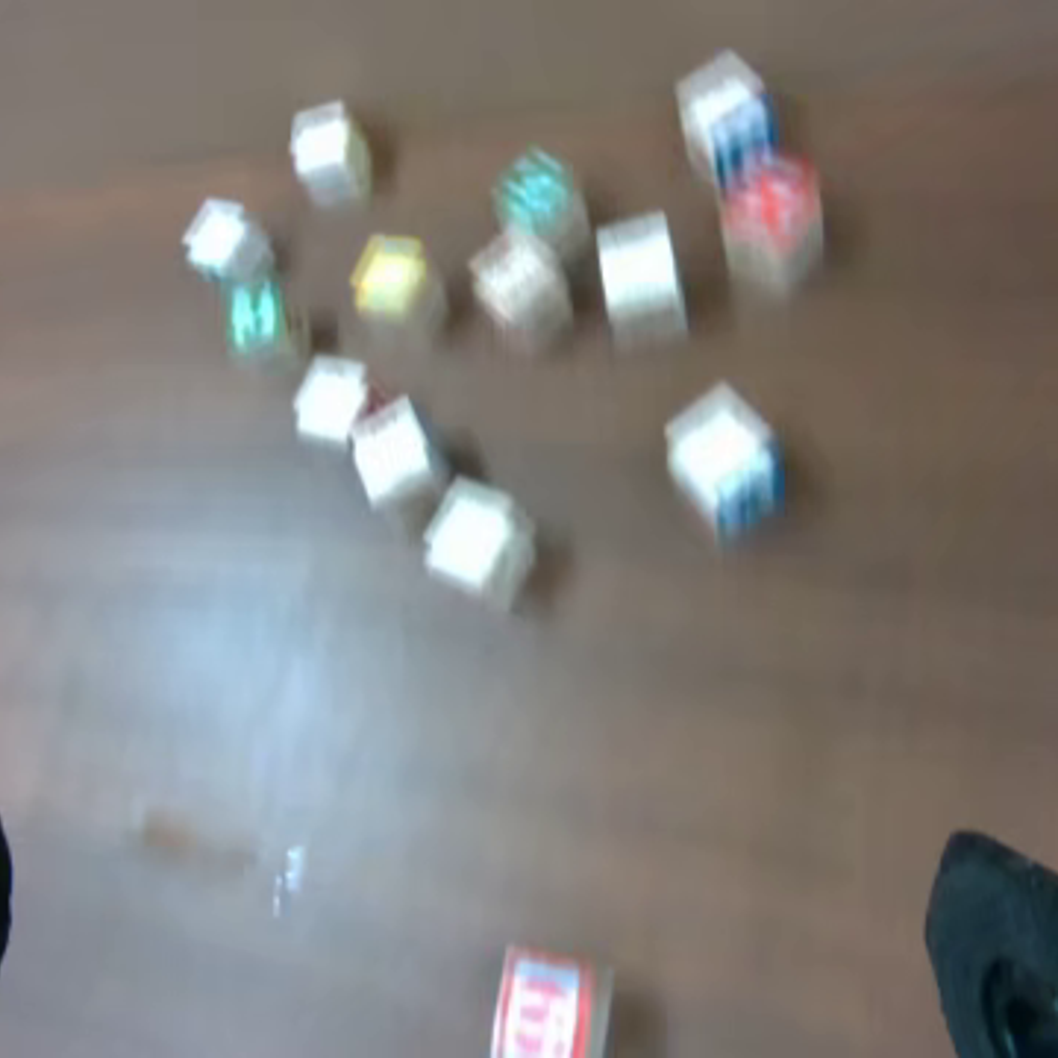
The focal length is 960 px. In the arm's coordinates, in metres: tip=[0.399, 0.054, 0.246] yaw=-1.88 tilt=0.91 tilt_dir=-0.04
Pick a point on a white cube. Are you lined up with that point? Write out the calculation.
White cube: at (483, 548)
Going straight down, the gripper lands at: (729, 942)
Gap right in the picture ≈ -0.078 m
Gap up in the picture ≈ 0.144 m
Picture right, in the arm's axes = (cos(yaw), sin(yaw)) = (cos(-1.88), sin(-1.88)) = (-0.304, -0.953)
Picture up, in the arm's axes = (-sin(yaw), cos(yaw)) = (0.953, -0.304)
Move = gap right * picture right + gap up * picture up = -0.078 * (-0.304, -0.953) + 0.144 * (0.953, -0.304) = (0.161, 0.031) m
New position = tip + move = (0.399, 0.054) + (0.161, 0.031) = (0.560, 0.085) m
Distance to move = sqrt(0.161^2 + 0.031^2) = 0.164 m
Lined up (within 0.02 m)? 0.164 >= 0.02, so no
